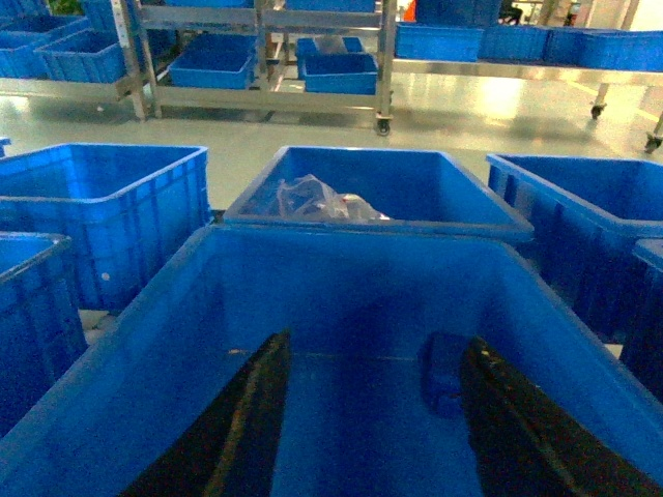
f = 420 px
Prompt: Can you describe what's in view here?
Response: Many blue open-topped bins stand around a pale floor, with the largest one in the foreground directly below the camera. Behind them, a metal rack on casters holds more blue containers. The two dark gripper fingers show blurred at the bottom of the picture.

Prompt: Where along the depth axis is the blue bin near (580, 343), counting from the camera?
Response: Approx. 10.9 inches

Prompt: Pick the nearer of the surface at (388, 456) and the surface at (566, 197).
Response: The surface at (388, 456)

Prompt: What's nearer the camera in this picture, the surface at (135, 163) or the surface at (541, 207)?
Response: The surface at (541, 207)

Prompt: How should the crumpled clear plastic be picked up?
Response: Pinch a raised fold of it gently and lift it straight up, since it is thin and floppy.

